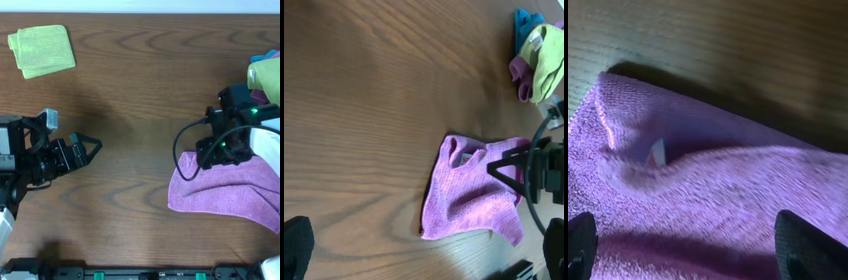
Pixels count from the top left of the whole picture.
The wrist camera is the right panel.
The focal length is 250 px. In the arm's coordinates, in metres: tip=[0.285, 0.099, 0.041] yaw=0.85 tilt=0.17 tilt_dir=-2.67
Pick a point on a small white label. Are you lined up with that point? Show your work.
Small white label: at (658, 152)
Spot straight below the gripper: (695, 173)
Offset right in the image ≈ -0.020 m
Offset up in the image ≈ 0.010 m
Image right, in the arm's axes = (cos(yaw), sin(yaw)) = (cos(0.85), sin(0.85)) = (0.660, 0.751)
Image up, in the arm's axes = (-sin(yaw), cos(yaw)) = (-0.751, 0.660)
Move = offset right × image right + offset up × image up = -0.020 × (0.660, 0.751) + 0.010 × (-0.751, 0.660) = (-0.021, -0.008) m
Target = tip + move = (0.285, 0.099) + (-0.021, -0.008) = (0.264, 0.091) m
Length of the move = √((-0.021)² + (-0.008)²) = 0.022 m
Lined up (within 0.02 m)? 0.022 ≥ 0.02, so no
